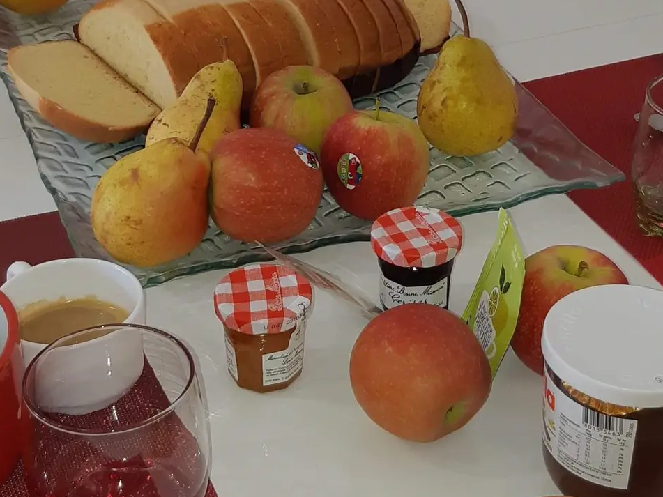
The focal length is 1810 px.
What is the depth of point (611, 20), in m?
1.200
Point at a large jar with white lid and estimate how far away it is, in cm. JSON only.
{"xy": [627, 396], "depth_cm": 74.8}
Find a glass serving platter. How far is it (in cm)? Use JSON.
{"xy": [446, 179], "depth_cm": 100.6}
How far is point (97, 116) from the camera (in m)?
1.023
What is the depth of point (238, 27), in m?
1.058
